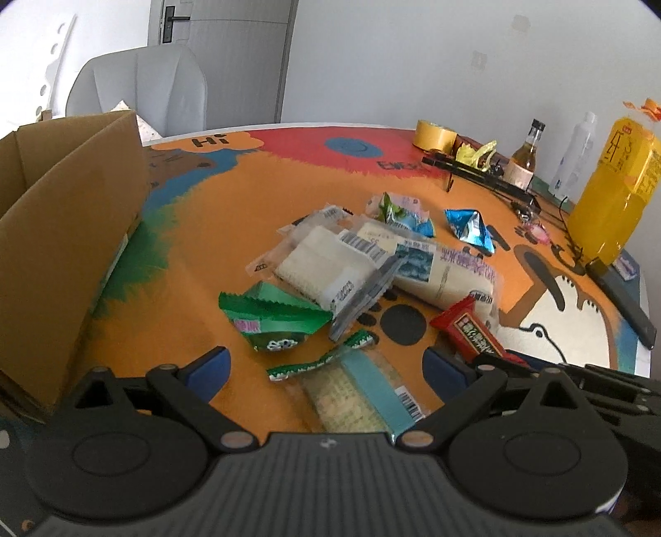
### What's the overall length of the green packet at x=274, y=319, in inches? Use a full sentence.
The real-world length of the green packet at x=274, y=319 comes to approximately 1.8 in.

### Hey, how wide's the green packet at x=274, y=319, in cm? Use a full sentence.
A gripper closing on the green packet at x=274, y=319 needs an opening of about 3.2 cm.

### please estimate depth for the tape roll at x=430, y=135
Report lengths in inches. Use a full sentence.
The camera sees the tape roll at x=430, y=135 at a depth of 19.7 in.

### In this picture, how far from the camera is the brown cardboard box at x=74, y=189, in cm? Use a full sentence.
The depth of the brown cardboard box at x=74, y=189 is 11.7 cm.

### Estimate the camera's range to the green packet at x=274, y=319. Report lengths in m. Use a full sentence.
The green packet at x=274, y=319 has a depth from the camera of 0.141 m.

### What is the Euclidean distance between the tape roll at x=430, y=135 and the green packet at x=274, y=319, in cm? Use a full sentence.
The direct distance between the tape roll at x=430, y=135 and the green packet at x=274, y=319 works out to 50.0 cm.

